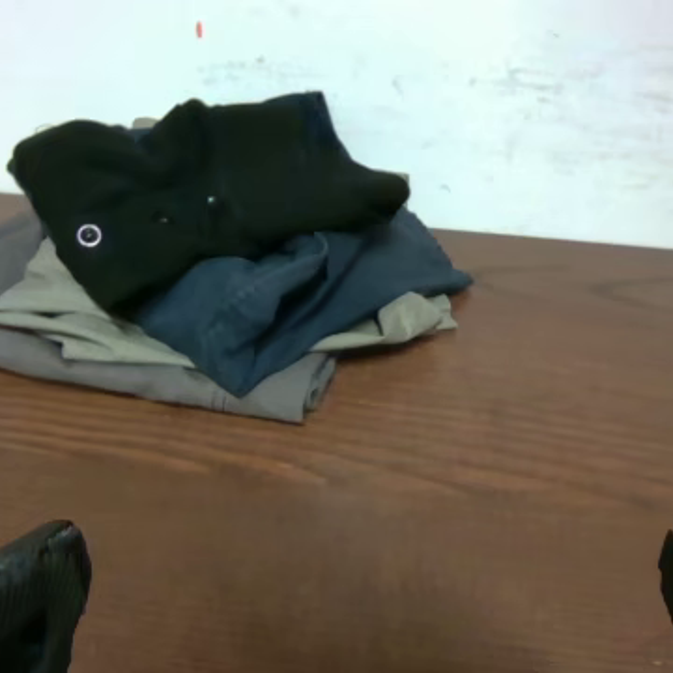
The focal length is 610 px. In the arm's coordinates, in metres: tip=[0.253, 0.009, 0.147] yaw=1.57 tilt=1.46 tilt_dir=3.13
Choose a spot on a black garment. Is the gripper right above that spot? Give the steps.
Black garment: at (238, 176)
Spot straight below the gripper: below the image
Gap right in the image ≈ -0.087 m
Gap up in the image ≈ 0.330 m
Image right, in the arm's axes = (cos(yaw), sin(yaw)) = (cos(1.57), sin(1.57)) = (0.001, 1.000)
Image up, in the arm's axes = (-sin(yaw), cos(yaw)) = (-1.000, 0.001)
Move = gap right × image right + gap up × image up = -0.087 × (0.001, 1.000) + 0.330 × (-1.000, 0.001) = (-0.330, -0.087) m
Target = tip + move = (0.253, 0.009) + (-0.330, -0.087) = (-0.077, -0.078) m
Length of the move = √((-0.330)² + (-0.087)²) = 0.341 m
Lined up (within 0.02 m)? 0.341 ≥ 0.02, so no
